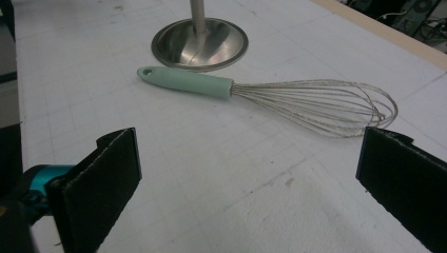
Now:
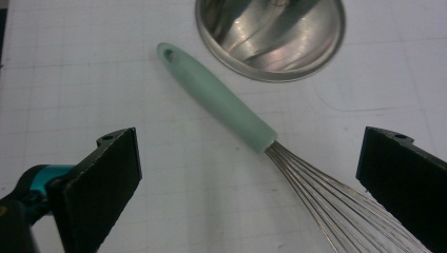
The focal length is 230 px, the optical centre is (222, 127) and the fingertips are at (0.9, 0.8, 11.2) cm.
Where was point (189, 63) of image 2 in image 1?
[162, 70]
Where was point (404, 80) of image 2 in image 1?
[292, 45]
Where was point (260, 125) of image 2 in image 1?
[220, 79]
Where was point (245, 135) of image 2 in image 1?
[213, 90]
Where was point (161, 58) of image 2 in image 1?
[142, 77]
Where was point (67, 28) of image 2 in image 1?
[68, 87]
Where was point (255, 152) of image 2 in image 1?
[227, 102]
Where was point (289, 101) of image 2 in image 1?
[233, 74]
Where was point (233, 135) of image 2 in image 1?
[207, 100]
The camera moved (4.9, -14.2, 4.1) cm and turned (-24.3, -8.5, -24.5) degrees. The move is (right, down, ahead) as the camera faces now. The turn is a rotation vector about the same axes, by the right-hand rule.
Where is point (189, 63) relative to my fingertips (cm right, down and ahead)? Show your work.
Match in image 1: (162, 70)
Lens distortion: small
Corrected for the turn = (162, 70) rotated by (24.3, 8.5, 24.5) degrees = (246, -67)
Parallax in y = -67 - 63 = -130 px
Pixels from centre = -67 - 127 = -194 px
Depth = (focal length * move down - pixels from centre * move ahead) / parallax = (230 * (-14.2) - (-194) * 4.1) / (-130) = (-3266 - (-795.4)) / (-130) = -2470.6 / (-130) = 19.0 cm
Right of the camera = (x - centre x) * depth / focal length = (189 - 222) * 19.0 / 230 = -2.7 cm
Down from the camera = (y - centre y) * depth / focal length = (63 - 127) * 19.0 / 230 = -5.3 cm
From the fingertips = (right, down, depth) - fingertips = (-2.7, -5.3, 19.0) - (0.9, 0.8, 11.2) = (-3.6, -6.1, 7.8) cm
Would closing now pinch that exact spot? no
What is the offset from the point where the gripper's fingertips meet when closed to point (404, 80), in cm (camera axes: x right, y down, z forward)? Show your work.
Match in image 1: (292, 45)
Lens distortion: small
Corrected for the turn = (292, 45) rotated by (24.3, 8.5, 24.5) degrees = (420, -39)
Parallax in y = -39 - 80 = -119 px
Pixels from centre = -39 - 127 = -166 px
Depth = (focal length * move down - pixels from centre * move ahead) / parallax = (230 * (-14.2) - (-166) * 4.1) / (-119) = (-3266 - (-680.6)) / (-119) = -2585.4 / (-119) = 21.7 cm
Right of the camera ≈ 17.4 cm
Down from the camera ≈ -4.5 cm
From the fingertips = (right, down, depth) - fingertips = (17.4, -4.5, 21.7) - (0.9, 0.8, 11.2) = (16.5, -5.3, 10.5) cm
Would closing now pinch that exact spot? no
